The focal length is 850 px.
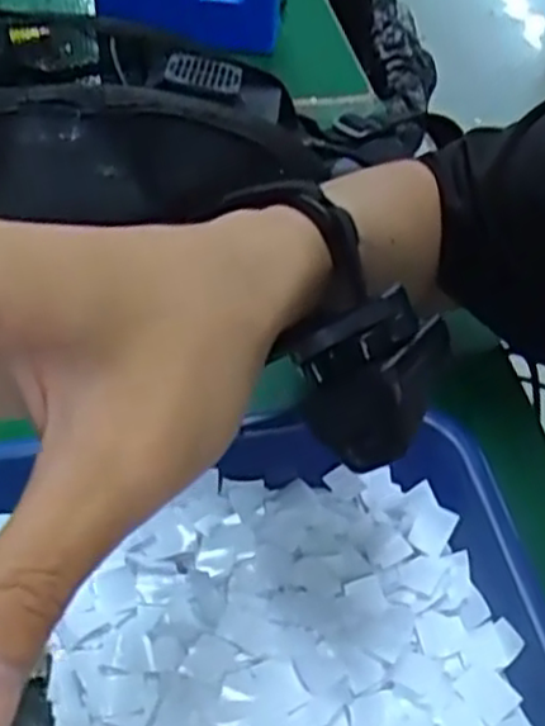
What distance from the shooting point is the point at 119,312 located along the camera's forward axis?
165 mm

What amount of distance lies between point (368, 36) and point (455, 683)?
1044 mm

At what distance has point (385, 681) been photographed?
29.3 centimetres

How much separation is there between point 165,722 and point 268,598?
0.07m

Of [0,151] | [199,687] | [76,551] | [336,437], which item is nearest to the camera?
[76,551]

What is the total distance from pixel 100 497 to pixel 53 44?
51.4 centimetres

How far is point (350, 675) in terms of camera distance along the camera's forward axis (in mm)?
294

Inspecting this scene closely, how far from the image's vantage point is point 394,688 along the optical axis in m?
0.29

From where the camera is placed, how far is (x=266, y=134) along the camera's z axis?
1.592 ft

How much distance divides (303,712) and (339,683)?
0.02 m

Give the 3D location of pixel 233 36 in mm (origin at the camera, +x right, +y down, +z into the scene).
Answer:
(-30, -240, 667)

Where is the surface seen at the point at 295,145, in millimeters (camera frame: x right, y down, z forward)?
(13, -122, 505)

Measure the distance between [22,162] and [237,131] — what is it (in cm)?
11.6

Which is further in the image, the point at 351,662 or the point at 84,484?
the point at 351,662

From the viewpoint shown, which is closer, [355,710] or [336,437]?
[336,437]

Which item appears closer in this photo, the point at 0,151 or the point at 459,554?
the point at 459,554

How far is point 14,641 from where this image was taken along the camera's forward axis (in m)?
0.14

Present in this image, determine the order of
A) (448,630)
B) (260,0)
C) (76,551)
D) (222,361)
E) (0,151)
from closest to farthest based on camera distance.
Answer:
(76,551) → (222,361) → (448,630) → (0,151) → (260,0)

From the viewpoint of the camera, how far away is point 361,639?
307mm

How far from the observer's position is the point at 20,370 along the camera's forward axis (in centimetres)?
15.4

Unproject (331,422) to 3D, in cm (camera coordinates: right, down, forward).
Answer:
(1.7, 1.8, 24.8)

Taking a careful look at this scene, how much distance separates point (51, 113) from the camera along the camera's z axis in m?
0.46

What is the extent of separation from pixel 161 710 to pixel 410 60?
0.97 m
